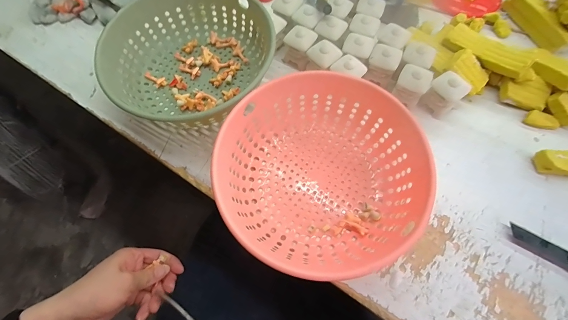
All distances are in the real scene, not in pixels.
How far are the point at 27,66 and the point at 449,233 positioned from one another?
0.666 metres

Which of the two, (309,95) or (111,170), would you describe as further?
(111,170)

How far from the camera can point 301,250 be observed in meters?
0.322

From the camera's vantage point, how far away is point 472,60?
1.280 ft

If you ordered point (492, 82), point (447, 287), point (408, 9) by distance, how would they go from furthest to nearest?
1. point (408, 9)
2. point (492, 82)
3. point (447, 287)

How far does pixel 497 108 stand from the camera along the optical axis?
40.3 centimetres

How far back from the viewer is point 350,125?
383 millimetres

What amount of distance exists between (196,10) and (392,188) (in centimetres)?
39.6

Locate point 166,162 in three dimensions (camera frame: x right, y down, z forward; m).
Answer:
(-0.161, 0.003, 0.381)

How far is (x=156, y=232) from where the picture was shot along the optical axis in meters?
1.157

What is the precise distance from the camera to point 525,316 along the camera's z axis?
0.979 feet

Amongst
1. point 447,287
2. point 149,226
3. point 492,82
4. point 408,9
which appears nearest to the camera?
point 447,287

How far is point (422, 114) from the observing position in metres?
0.404

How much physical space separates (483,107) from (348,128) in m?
0.202

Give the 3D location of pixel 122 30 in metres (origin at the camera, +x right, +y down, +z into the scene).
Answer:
(-0.231, -0.185, 0.400)

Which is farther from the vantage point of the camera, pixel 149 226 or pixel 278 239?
pixel 149 226

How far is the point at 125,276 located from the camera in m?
0.342

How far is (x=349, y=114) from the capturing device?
0.377 metres

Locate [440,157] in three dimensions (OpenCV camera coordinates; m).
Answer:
(0.211, -0.003, 0.375)

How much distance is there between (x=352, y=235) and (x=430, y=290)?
102 mm

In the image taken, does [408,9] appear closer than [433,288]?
No

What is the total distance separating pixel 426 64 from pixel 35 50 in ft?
2.038

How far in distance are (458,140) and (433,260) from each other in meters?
0.167
